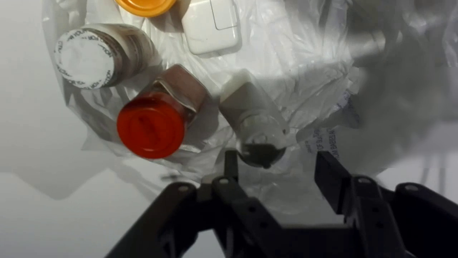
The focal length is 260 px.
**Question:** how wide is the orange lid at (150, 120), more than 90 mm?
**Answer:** no

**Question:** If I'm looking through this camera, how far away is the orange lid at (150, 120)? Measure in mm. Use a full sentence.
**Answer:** The z-distance from the camera to the orange lid at (150, 120) is 167 mm.

